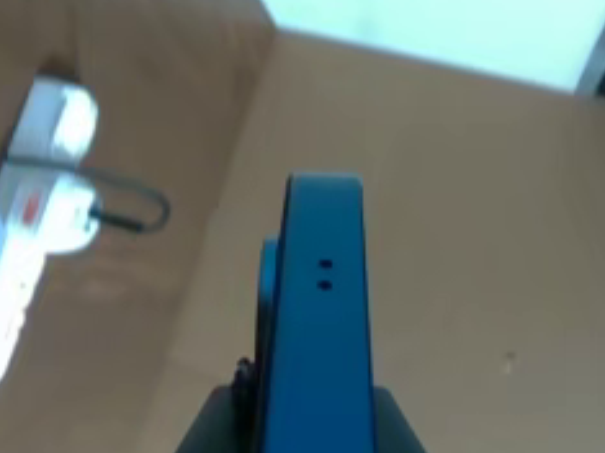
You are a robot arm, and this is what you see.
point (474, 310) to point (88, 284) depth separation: 15.4 centimeters
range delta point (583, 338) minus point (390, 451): 76.6 centimeters
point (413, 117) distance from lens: 92.8 centimeters
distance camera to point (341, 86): 95.8 centimeters
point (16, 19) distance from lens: 51.3 centimeters
